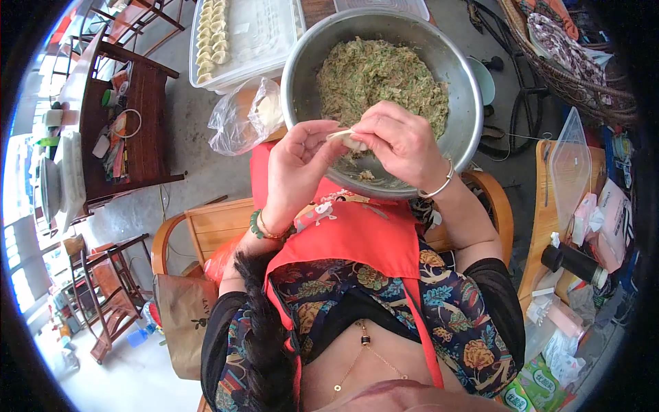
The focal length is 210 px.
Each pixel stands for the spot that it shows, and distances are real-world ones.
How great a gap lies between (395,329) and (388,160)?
180 mm

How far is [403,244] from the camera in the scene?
25.5 centimetres

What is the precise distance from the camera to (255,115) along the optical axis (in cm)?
37.8

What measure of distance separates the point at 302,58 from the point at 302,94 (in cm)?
7.6

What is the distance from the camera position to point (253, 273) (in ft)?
0.773

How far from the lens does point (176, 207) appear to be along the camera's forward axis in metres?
1.082

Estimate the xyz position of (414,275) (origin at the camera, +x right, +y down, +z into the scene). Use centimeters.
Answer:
(9.8, 8.3, 21.5)

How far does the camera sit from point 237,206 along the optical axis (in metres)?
0.637

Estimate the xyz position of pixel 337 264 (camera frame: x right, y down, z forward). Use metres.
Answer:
(0.012, 0.075, 0.249)

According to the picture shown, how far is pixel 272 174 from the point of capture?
233 mm

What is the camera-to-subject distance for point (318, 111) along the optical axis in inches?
17.33

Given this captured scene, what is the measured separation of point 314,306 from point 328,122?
0.671 feet

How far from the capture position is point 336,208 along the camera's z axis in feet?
1.001

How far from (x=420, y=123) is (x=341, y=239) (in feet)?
0.495

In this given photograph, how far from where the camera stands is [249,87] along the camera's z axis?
430 millimetres

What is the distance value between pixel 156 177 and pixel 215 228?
1.662 ft

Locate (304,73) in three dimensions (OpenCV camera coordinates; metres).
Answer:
(-0.045, -0.253, 0.356)

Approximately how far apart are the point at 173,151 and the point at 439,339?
1.383 m
